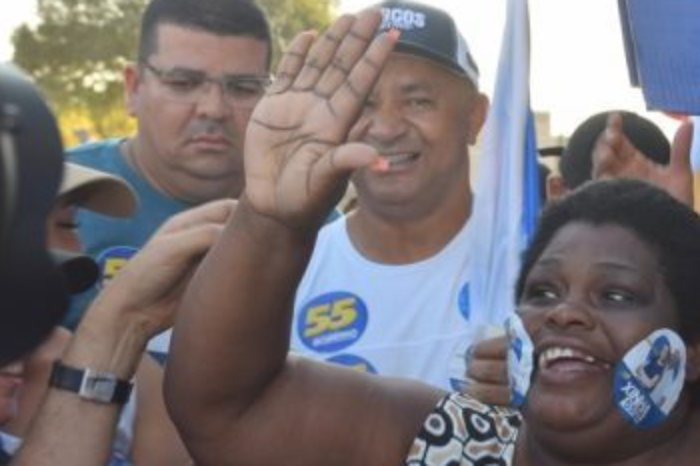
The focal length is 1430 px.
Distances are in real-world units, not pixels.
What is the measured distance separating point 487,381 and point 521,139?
0.79m

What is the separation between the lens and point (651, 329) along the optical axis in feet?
8.66

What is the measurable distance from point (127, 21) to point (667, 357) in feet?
114

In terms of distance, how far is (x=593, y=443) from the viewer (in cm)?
256

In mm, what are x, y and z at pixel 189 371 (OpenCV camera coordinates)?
(-292, 252, 2623)

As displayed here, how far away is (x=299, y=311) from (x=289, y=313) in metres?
1.10

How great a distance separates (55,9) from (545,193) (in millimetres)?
31534

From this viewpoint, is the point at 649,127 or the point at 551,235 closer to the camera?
the point at 551,235

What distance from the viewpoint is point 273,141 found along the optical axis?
257 centimetres

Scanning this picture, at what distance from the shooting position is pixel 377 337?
3.64m

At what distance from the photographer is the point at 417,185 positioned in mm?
3875

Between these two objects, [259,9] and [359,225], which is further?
[259,9]

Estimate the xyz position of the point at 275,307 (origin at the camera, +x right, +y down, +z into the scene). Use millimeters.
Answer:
(-135, 134, 2594)

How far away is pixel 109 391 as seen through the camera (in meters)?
2.66

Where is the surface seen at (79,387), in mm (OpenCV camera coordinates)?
(-495, 282, 2651)

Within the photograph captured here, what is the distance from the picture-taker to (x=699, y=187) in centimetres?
513

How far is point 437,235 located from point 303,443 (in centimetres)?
133

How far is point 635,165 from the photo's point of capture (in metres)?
4.12

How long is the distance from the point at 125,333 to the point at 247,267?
317 mm

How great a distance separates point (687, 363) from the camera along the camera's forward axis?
268cm

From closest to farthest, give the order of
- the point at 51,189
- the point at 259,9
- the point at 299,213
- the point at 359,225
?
the point at 51,189
the point at 299,213
the point at 359,225
the point at 259,9

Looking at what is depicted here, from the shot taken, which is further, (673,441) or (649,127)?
(649,127)

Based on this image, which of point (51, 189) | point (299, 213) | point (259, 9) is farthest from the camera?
point (259, 9)
